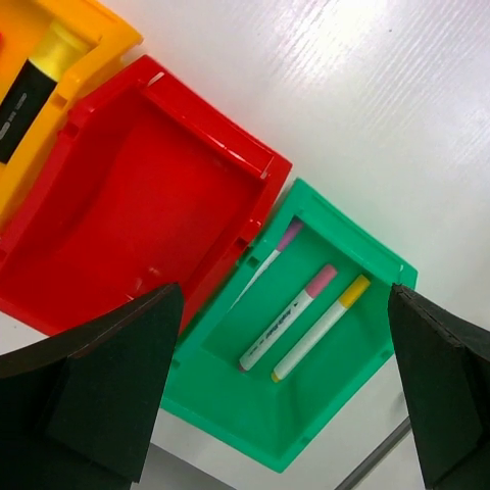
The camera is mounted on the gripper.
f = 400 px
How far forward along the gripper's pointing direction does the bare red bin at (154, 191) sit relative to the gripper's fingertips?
14.8 centimeters
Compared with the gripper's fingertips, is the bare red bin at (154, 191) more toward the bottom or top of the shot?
top
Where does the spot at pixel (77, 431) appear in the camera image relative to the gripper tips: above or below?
below
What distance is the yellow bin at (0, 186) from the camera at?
22.6 centimeters
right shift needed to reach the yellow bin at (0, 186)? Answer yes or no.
no
